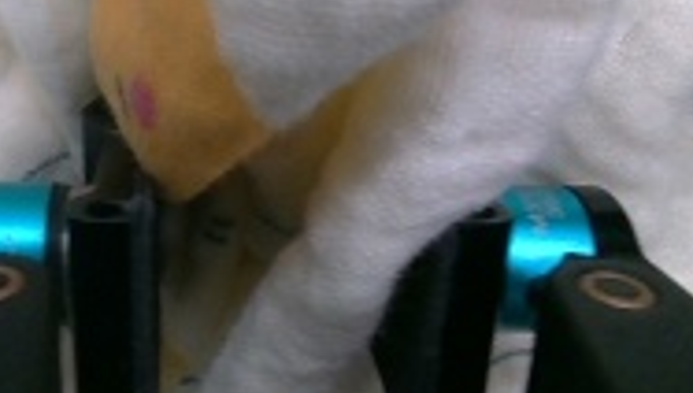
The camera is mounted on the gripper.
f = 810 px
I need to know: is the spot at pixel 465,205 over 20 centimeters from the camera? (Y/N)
N
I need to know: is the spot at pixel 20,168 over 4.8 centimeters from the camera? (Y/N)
Y
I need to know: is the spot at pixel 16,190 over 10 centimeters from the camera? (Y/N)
N
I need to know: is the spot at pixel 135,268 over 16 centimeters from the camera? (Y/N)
N
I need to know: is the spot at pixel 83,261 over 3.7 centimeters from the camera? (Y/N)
Y
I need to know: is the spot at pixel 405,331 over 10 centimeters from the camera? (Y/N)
N
